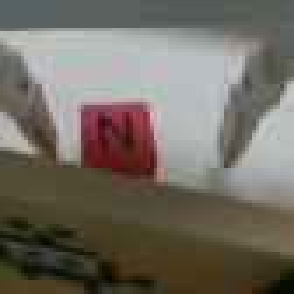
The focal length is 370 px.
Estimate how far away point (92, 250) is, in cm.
13.9
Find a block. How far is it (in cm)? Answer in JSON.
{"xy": [117, 138], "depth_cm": 16.8}
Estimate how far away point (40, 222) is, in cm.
12.7
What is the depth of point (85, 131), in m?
0.169
